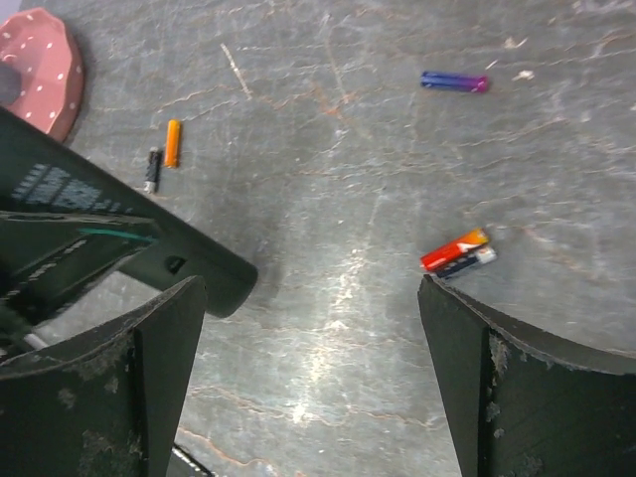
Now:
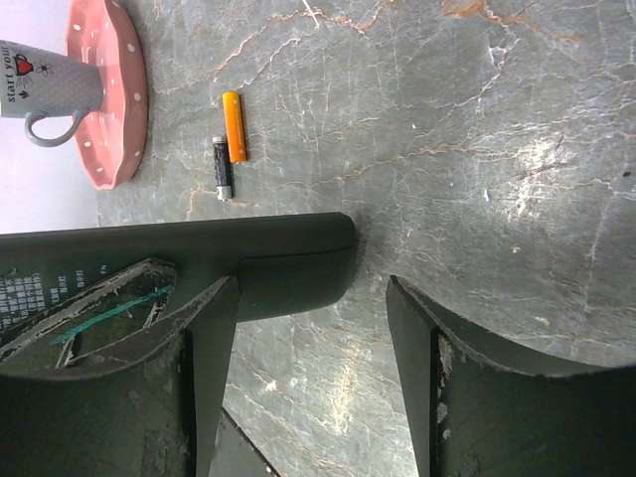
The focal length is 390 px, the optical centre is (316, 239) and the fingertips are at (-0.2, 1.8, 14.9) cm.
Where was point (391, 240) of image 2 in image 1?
[275, 219]
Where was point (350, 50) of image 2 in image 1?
[267, 115]
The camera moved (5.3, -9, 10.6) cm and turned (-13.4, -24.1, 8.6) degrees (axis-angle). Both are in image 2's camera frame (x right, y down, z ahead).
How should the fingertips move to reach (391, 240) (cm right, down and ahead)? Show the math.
Same point in image 1: (275, 219)
Lens distortion: small
Without the rotation = (275, 219) rotated by (13.4, 24.1, -8.6) degrees = (435, 114)
Disparity in y = 114 - 240 = -126 px
Pixels from centre = 114 - 239 = -125 px
Depth = (focal length * move down - pixels from centre * move ahead) / disparity = (390 * (-9) - (-125) * 10.6) / (-126) = (-3510 - (-1325)) / (-126) = -2185 / (-126) = 17.3 cm
Right of the camera = (x - centre x) * depth / focal length = (391 - 316) * 17.3 / 390 = 3.3 cm
Down from the camera = (y - centre y) * depth / focal length = (240 - 239) * 17.3 / 390 = 0.0 cm
Offset = (right, down, depth) - fingertips = (3.3, 0.0, 17.3) - (-0.2, 1.8, 14.9) = (3.5, -1.8, 2.4) cm
Between the fingers? no
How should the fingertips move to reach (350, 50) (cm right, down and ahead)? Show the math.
Same point in image 1: (267, 115)
Lens distortion: small
Without the rotation = (267, 115) rotated by (13.4, 24.1, -8.6) degrees = (410, -5)
Disparity in x = 410 - 350 = 60 px
Pixels from centre = 410 - 316 = 94 px
Depth = (focal length * move right - pixels from centre * move ahead) / disparity = (390 * 5.3 - 94 * 10.6) / 60 = (2067 - 996.4) / 60 = 1070.6 / 60 = 17.8 cm
Right of the camera = (x - centre x) * depth / focal length = (350 - 316) * 17.8 / 390 = 1.6 cm
Down from the camera = (y - centre y) * depth / focal length = (50 - 239) * 17.8 / 390 = -8.6 cm
Offset = (right, down, depth) - fingertips = (1.6, -8.6, 17.8) - (-0.2, 1.8, 14.9) = (1.8, -10.4, 2.9) cm
Between the fingers? no
